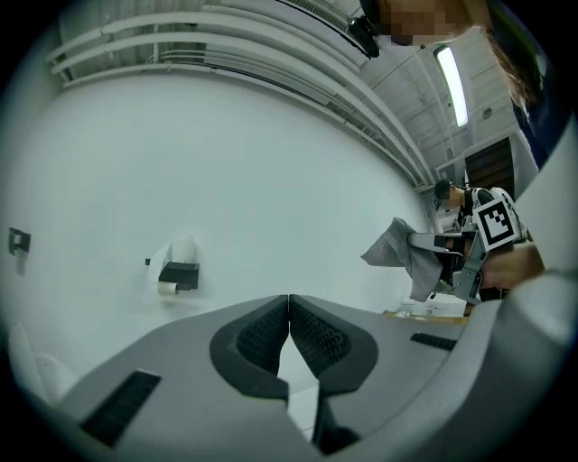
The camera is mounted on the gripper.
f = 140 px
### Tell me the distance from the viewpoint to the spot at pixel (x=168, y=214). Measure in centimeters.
48.7

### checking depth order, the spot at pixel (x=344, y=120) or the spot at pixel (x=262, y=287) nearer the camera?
spot at pixel (x=262, y=287)

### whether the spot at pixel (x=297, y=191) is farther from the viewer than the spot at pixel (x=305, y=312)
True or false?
true

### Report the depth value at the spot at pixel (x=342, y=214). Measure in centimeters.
94.2

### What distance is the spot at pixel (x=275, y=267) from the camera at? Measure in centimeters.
64.5

